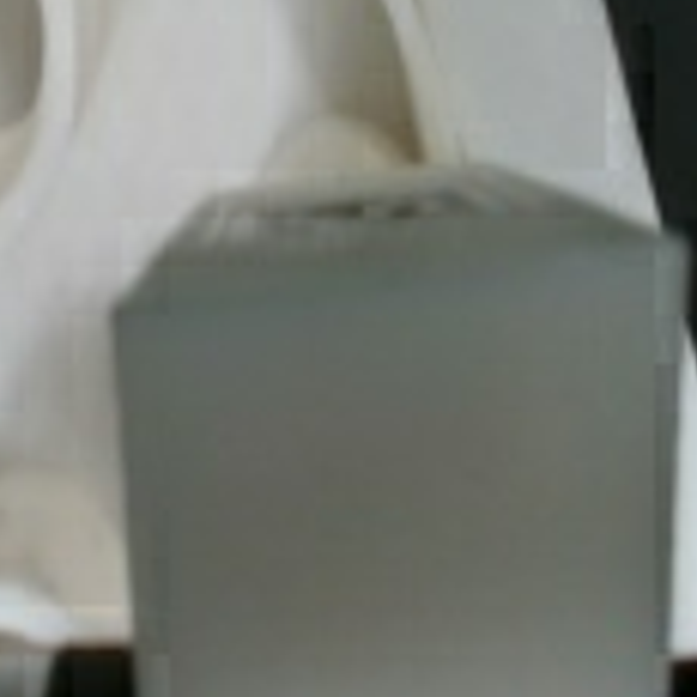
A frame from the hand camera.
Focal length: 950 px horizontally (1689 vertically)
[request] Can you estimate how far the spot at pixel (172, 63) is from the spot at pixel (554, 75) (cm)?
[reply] 5.4 cm.
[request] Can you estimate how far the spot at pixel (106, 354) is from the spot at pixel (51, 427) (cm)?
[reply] 1.1 cm.
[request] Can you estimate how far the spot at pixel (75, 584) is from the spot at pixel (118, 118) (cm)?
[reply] 3.9 cm.
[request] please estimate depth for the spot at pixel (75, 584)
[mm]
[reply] 140 mm.
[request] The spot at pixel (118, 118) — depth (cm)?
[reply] 13.8 cm.
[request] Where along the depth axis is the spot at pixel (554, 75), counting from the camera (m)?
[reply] 0.121 m.
